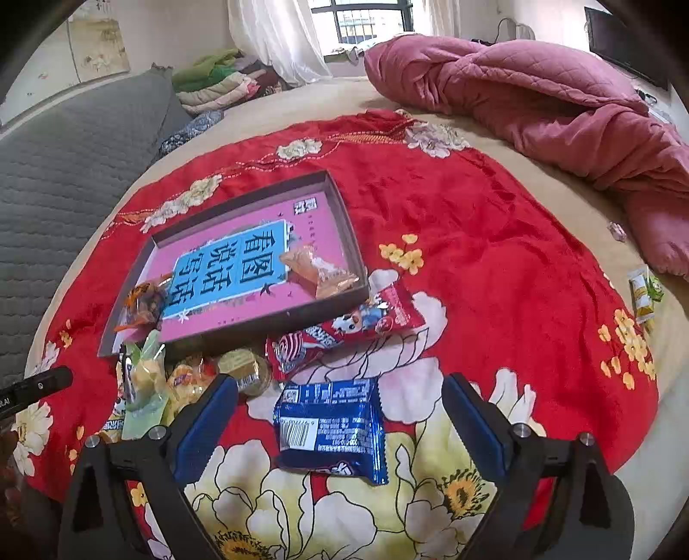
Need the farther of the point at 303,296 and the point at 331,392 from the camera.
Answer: The point at 303,296 is more distant.
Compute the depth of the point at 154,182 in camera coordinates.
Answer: Its depth is about 57.8 cm.
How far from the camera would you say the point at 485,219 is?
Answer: Roughly 26.6 cm.
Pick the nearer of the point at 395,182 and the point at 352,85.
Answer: Going with the point at 395,182.
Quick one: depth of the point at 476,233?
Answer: Approximately 25.6 cm.
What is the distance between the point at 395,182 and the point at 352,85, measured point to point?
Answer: Around 115.6 cm, point to point.
